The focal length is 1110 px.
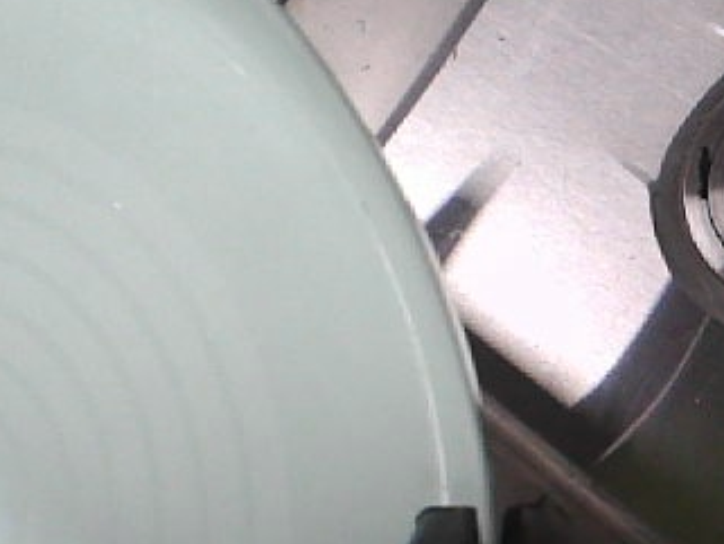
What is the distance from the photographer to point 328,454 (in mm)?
132

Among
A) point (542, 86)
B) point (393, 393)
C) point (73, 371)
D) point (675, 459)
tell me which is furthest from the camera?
point (542, 86)

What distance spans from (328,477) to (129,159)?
4.6 centimetres

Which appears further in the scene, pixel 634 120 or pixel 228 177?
pixel 634 120

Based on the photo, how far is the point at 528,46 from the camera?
0.500 m

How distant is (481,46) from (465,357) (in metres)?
0.406

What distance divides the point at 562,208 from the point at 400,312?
0.368 meters

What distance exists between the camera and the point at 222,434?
13.9cm

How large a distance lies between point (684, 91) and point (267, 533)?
0.378 meters

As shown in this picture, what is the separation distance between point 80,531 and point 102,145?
1.94 inches

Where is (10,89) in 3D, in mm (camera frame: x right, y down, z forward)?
(-44, -23, 151)

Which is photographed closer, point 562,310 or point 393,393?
point 393,393

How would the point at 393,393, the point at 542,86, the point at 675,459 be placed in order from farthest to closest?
the point at 542,86
the point at 675,459
the point at 393,393

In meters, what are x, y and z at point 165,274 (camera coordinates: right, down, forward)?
(-0.024, 0.000, 0.142)

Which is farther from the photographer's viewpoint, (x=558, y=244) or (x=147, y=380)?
(x=558, y=244)

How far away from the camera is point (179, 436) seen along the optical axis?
14.2 centimetres

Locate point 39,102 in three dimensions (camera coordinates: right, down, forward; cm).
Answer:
(-4.0, -2.1, 14.9)

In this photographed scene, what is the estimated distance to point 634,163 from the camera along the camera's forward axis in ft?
1.547

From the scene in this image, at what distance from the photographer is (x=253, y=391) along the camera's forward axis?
5.39 inches

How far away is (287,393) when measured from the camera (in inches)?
5.31

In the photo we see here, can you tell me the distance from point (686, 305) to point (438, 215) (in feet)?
0.396

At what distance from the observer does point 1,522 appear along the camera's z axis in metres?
0.154

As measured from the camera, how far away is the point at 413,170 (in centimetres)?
51.6
